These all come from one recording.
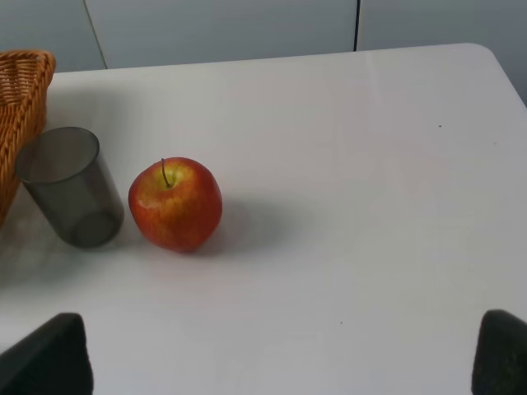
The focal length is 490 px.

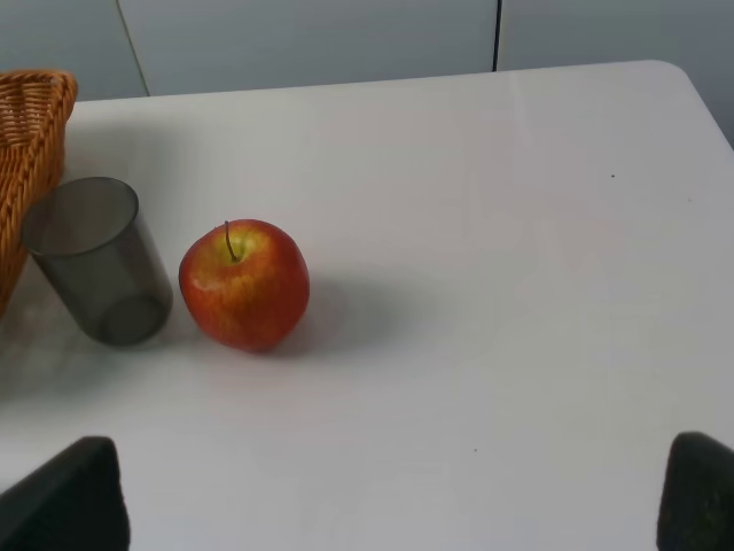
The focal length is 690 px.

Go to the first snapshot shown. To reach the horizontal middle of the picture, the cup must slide right.
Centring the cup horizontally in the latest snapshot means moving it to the right.
